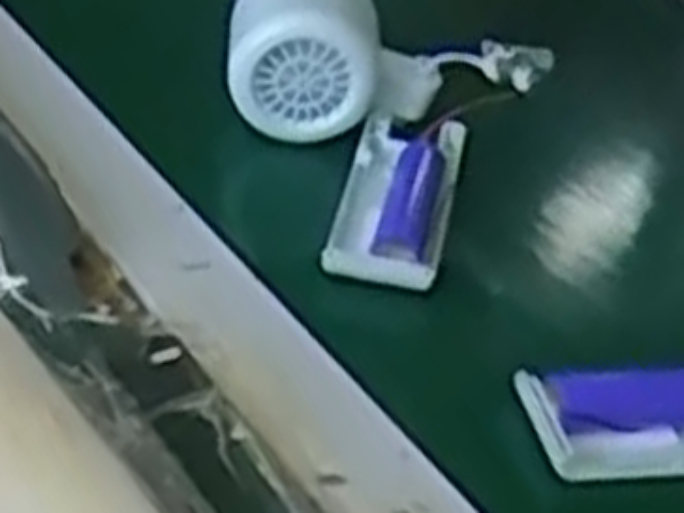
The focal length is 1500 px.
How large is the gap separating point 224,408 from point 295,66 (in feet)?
0.546

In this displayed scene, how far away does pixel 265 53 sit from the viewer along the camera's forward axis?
1.870 feet

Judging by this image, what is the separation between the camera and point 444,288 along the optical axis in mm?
531

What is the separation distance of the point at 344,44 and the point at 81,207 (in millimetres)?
123

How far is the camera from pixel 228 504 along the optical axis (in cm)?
43.1

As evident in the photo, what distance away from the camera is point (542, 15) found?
1678mm

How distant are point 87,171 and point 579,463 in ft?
0.673

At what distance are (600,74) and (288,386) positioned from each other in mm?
1230

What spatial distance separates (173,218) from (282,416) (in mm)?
99

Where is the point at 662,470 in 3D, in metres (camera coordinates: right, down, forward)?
(0.095, 0.065, 0.468)

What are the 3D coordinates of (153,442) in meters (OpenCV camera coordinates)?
(-0.056, 0.056, 0.445)

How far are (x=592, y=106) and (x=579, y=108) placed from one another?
16 millimetres

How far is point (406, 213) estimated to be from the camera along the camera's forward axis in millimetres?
548

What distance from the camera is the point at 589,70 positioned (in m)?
1.658

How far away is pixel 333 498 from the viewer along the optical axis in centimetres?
43.9

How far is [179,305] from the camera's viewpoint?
0.514 m

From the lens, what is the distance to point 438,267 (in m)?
0.533

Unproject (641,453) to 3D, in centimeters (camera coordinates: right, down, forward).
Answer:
(9.0, 6.0, 46.9)
